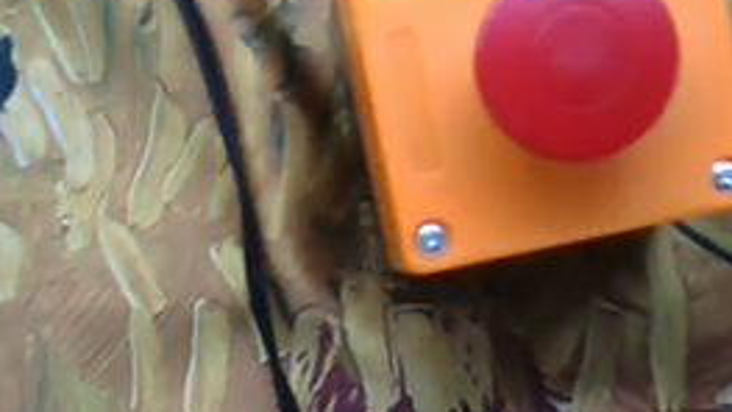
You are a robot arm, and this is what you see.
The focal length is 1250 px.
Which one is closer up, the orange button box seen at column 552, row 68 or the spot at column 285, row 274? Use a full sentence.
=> Of the orange button box seen at column 552, row 68 and the spot at column 285, row 274, the one in front from the camera's view is the orange button box seen at column 552, row 68.
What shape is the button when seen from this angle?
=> Round
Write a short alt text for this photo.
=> An orange box with a red push button sits on a surface covered in thick, textured brush-like strokes, with a dark cable nearby.
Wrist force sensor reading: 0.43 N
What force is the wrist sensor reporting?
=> 0.43 N
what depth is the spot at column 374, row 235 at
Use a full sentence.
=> The spot at column 374, row 235 is at a depth of 0.315 m.
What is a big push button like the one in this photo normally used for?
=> It is normally pressed to stop a machine quickly in an emergency.
